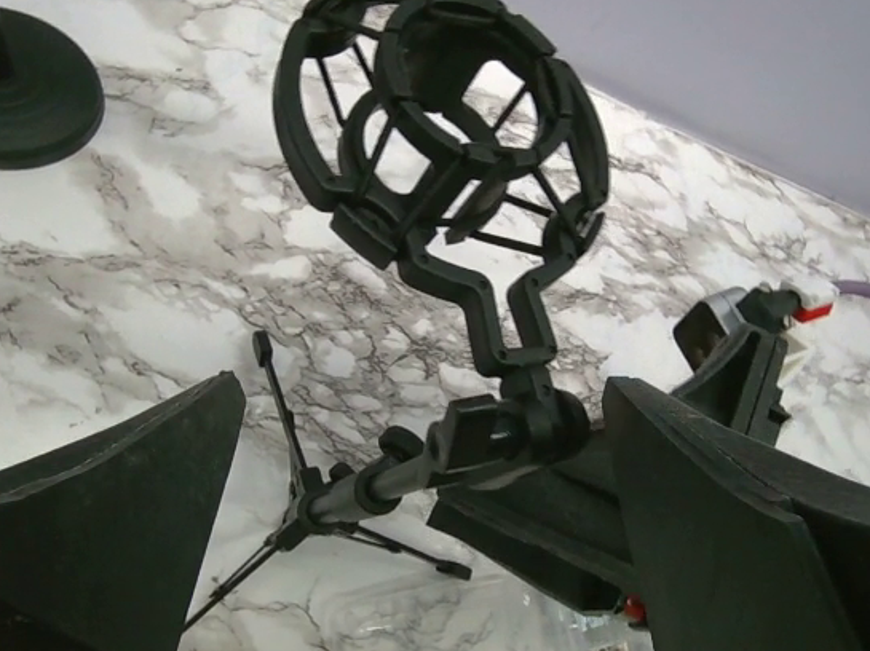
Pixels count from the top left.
| TCP lateral offset to the black stand at (21, 96) | left: 9.9 in |
| forward gripper travel left to the black stand at (21, 96) | 10.0 in |
